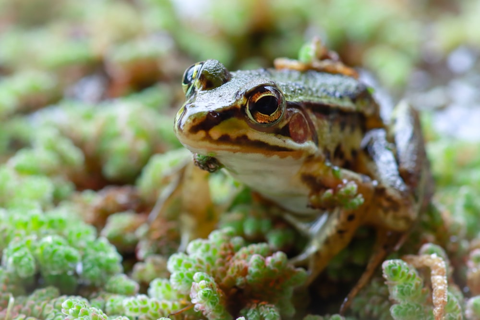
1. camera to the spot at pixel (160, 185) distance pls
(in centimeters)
The spot at pixel (160, 185) sits about 10.4 centimeters away.
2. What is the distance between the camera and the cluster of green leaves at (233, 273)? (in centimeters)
I'd say 8.0 centimeters.
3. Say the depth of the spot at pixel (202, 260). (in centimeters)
Maybe 8.1 centimeters.
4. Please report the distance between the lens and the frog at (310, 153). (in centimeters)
The camera is 8.3 centimeters from the frog at (310, 153).
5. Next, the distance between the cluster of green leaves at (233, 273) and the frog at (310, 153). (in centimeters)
That's roughly 1.8 centimeters.
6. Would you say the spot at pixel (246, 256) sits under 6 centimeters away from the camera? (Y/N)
N
